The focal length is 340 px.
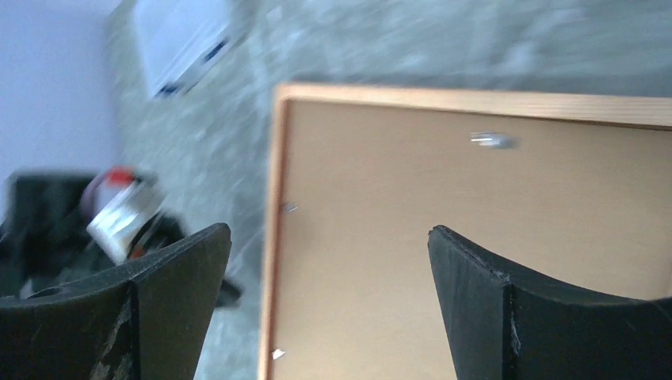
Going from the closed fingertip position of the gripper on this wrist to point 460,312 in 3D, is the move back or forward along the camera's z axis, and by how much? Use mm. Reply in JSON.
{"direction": "back", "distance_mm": 40}

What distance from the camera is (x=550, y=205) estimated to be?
0.711 feet

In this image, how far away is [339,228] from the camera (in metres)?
0.334

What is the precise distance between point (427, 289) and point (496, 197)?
0.308ft

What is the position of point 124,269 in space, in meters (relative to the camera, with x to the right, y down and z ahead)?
(-0.060, 0.022, 0.093)

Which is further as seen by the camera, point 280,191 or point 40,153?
point 40,153

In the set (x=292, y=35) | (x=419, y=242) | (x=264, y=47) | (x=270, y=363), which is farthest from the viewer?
(x=270, y=363)

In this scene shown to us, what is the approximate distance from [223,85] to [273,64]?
103 millimetres

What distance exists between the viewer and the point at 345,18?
305 mm

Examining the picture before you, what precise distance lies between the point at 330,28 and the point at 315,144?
4.29 inches

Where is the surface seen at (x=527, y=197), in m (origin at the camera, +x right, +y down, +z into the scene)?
(0.122, 0.006, 0.225)

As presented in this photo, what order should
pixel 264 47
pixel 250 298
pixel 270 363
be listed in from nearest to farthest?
pixel 264 47 < pixel 270 363 < pixel 250 298

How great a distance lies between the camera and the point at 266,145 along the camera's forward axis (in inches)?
15.47

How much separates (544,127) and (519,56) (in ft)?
0.161

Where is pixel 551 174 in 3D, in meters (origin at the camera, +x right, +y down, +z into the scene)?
(0.132, -0.009, 0.214)

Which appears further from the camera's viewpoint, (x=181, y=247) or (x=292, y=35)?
(x=292, y=35)

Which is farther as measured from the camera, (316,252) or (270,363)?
(270,363)

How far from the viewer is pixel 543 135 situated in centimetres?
21.5

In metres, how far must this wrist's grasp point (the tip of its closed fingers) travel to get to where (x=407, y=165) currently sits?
0.148

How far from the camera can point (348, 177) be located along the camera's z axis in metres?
0.321

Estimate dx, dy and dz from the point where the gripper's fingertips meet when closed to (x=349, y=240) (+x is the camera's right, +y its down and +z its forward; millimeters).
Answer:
(12, 31, 178)

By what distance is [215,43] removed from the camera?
0.388m

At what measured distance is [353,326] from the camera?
33.4 centimetres

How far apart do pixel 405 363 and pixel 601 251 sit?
18.1cm

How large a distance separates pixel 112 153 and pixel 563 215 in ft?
2.552

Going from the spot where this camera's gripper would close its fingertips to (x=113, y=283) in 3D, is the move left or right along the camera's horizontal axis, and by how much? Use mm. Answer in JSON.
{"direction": "left", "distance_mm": 48}

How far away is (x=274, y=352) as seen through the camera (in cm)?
41.4
